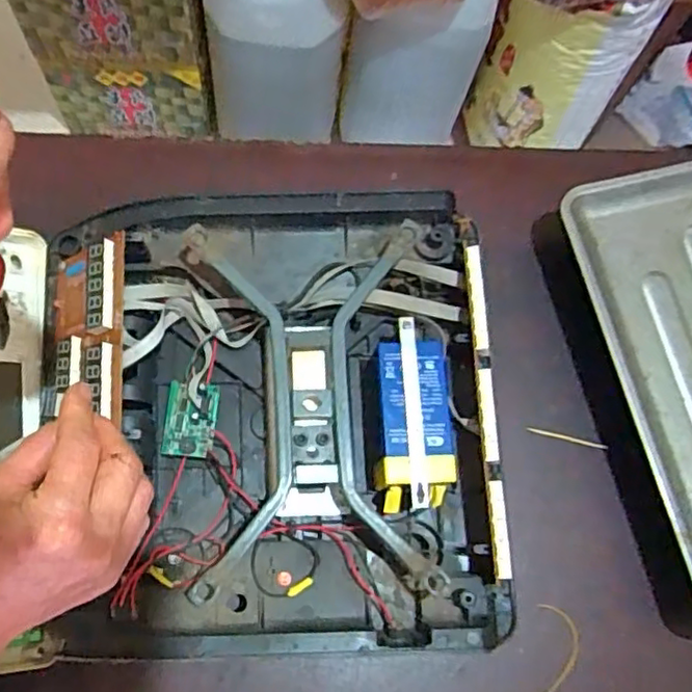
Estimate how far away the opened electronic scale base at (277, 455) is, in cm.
46.3
